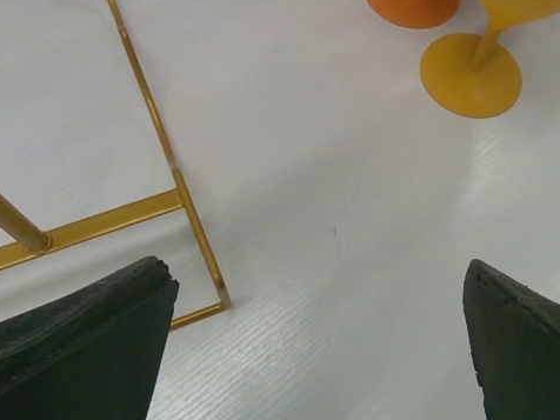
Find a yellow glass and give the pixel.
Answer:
[471,74]

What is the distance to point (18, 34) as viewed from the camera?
1.227 feet

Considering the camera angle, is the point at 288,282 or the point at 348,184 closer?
the point at 288,282

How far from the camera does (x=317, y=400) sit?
27.7 cm

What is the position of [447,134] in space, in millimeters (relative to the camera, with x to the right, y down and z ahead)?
(115, -51, 339)

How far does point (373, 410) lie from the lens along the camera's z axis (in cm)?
27.4

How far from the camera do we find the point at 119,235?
1.035ft

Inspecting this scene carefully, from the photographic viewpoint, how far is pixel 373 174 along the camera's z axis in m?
0.329

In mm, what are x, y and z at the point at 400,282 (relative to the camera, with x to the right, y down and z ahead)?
(73, 44, 301)

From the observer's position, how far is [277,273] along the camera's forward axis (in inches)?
11.99

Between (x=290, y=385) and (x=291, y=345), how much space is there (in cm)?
2.1

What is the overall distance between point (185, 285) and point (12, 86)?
185 mm

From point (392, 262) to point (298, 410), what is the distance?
3.95 inches

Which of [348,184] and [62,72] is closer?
[348,184]

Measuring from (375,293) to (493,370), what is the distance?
185mm

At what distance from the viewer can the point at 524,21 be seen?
267 mm

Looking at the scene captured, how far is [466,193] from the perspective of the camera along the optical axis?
12.69 inches

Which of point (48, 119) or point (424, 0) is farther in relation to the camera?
point (424, 0)
